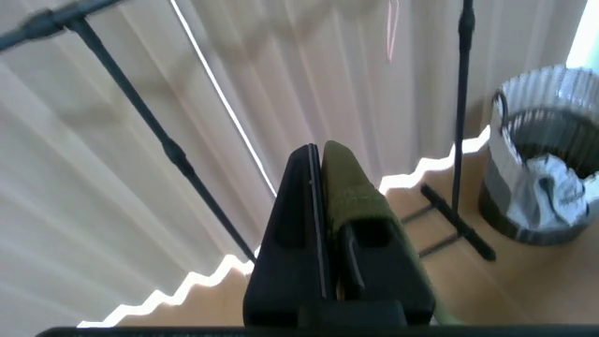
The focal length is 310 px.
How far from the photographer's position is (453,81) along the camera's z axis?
1.121 m

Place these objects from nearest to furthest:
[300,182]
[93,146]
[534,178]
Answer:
[300,182], [534,178], [93,146]

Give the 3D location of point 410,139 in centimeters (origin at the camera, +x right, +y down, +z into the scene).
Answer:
(46.7, -10.2, 123.6)

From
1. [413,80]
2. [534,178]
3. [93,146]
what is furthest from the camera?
[413,80]

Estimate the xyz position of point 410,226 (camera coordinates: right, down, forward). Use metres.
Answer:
(0.466, 0.244, 1.229)

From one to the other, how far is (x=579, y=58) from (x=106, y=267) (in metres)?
2.046

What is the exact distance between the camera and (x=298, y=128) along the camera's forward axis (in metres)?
1.018

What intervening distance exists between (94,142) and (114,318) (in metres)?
0.965

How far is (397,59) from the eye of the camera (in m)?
0.989

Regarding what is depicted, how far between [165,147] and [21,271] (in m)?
0.893

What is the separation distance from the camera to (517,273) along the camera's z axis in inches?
38.97

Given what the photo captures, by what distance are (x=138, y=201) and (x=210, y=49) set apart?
54.1 centimetres

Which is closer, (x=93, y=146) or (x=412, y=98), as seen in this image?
(x=93, y=146)

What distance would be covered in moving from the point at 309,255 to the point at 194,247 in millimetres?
1233

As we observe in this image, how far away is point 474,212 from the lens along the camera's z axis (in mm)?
1181

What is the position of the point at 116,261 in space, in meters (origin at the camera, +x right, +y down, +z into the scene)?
(-0.664, 0.362, 1.144)

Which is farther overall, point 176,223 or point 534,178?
point 176,223

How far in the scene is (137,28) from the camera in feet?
2.419

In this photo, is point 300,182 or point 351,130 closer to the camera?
point 300,182

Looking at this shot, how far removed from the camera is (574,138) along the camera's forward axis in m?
1.069

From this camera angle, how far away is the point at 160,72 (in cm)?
82.0

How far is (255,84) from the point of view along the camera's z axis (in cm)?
90.7

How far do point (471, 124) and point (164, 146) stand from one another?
1.251 meters
